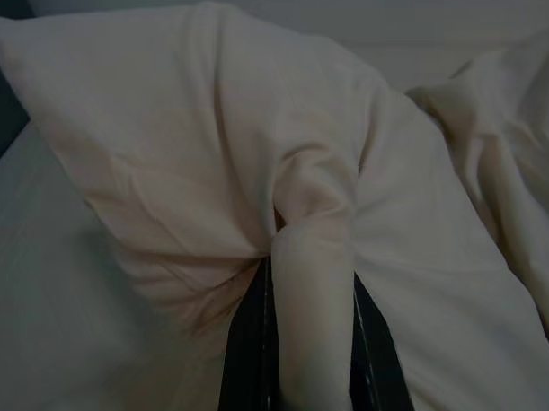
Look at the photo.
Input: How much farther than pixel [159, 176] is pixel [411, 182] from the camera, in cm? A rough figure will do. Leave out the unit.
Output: 3
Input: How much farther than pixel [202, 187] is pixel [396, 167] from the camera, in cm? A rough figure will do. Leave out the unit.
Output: 3
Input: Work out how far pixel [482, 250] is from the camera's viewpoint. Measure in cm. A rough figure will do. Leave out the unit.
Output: 15
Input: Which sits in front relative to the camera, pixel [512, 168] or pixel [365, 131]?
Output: pixel [365, 131]
